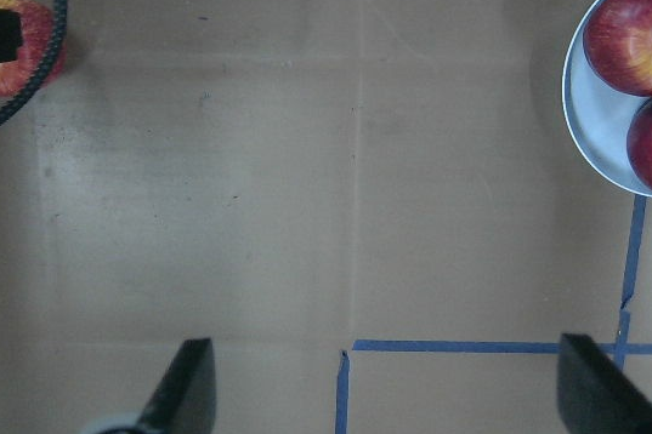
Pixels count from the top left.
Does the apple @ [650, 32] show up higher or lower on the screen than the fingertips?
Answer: higher
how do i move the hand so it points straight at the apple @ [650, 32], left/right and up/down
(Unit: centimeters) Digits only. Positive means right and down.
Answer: (18.5, -11.1)
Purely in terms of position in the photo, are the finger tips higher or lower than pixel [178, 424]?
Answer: higher
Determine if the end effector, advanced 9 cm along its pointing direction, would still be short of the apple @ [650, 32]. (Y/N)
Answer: Y
